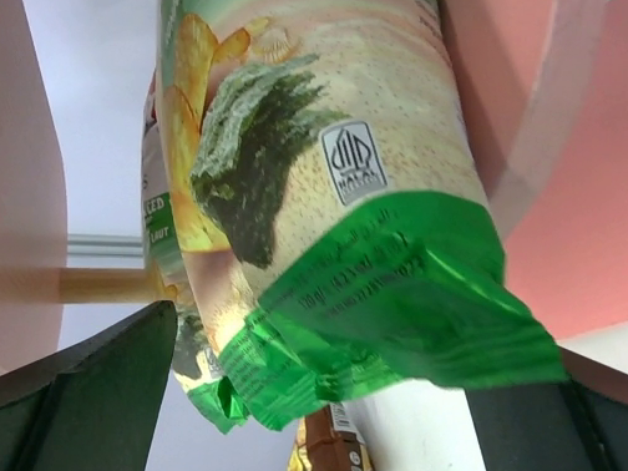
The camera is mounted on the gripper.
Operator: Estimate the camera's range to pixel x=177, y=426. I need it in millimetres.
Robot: 784 millimetres
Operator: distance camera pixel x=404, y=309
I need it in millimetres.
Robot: 92 millimetres
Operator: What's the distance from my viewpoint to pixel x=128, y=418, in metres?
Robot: 0.113 metres
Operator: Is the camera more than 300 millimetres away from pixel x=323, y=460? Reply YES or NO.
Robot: YES
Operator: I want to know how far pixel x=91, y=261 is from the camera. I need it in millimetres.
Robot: 851 millimetres
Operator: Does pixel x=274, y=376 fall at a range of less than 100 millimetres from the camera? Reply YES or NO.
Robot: NO
